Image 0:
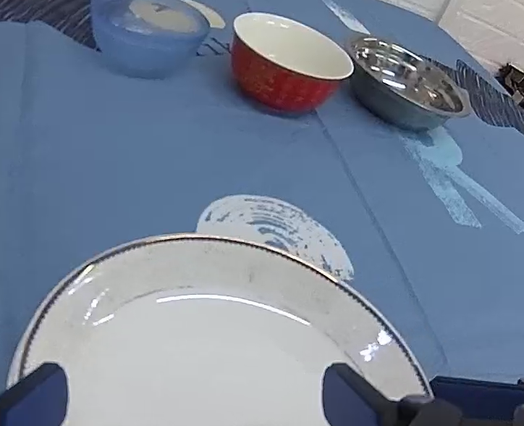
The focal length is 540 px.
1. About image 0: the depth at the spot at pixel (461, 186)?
19.7 in
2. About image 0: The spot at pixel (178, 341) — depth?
9.5 in
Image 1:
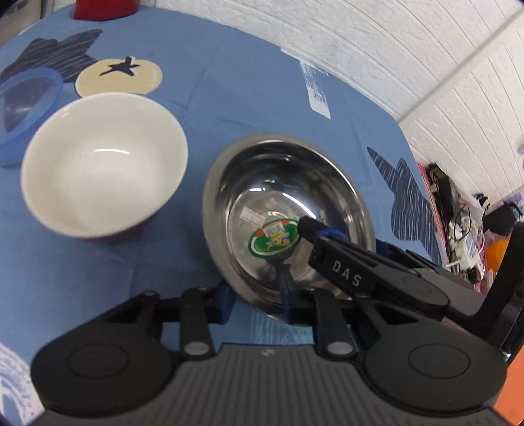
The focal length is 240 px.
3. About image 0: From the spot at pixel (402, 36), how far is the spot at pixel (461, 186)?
15.3 in
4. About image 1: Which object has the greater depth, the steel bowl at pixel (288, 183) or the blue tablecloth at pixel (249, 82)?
The blue tablecloth
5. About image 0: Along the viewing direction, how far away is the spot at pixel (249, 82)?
17.3 in
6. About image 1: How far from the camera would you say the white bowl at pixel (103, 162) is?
6.0 in
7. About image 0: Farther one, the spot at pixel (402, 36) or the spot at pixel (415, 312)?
The spot at pixel (402, 36)
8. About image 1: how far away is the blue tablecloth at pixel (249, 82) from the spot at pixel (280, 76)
3.2 in
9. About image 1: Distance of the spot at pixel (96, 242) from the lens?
5.5 in
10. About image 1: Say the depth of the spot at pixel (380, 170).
14.3 in
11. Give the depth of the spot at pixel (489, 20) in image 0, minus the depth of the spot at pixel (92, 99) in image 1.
35.9 in
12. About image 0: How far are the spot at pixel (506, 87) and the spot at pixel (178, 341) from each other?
45.3 in
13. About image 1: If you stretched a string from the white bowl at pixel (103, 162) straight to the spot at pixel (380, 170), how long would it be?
14.7 in
